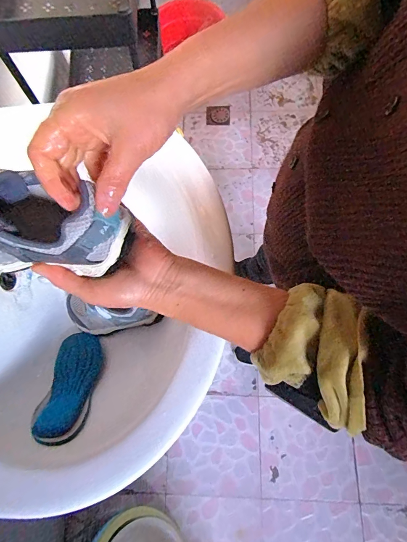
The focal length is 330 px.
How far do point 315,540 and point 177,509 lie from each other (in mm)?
414

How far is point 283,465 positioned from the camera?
40.12 inches

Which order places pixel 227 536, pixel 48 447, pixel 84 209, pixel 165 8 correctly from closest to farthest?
pixel 84 209 < pixel 48 447 < pixel 227 536 < pixel 165 8

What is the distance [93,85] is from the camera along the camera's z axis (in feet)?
0.690

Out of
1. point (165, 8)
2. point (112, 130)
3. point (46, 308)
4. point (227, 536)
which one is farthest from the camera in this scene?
point (165, 8)

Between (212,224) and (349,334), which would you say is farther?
(212,224)

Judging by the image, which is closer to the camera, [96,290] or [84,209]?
[84,209]

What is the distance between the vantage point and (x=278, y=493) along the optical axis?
3.292 feet

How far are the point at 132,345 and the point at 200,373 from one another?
157 millimetres

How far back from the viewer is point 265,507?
99.5cm

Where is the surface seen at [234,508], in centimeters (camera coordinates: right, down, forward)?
(9.5, 72.8, 100.6)

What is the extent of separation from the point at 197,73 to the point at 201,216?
0.189m

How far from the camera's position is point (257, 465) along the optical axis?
1020 mm

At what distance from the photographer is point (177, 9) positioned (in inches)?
48.57

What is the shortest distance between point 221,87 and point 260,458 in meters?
1.076

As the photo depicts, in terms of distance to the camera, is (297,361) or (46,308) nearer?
(297,361)

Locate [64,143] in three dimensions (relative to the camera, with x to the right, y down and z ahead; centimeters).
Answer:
(-9.1, -8.3, 21.4)

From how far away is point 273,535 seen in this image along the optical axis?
0.972m

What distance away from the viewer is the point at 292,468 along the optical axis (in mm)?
1020

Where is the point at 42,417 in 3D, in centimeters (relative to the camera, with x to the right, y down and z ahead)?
(-20.4, 18.5, 41.5)

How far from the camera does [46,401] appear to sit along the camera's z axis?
1.446 ft

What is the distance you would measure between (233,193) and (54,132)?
113.8 centimetres

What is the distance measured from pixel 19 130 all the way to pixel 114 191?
39.0cm
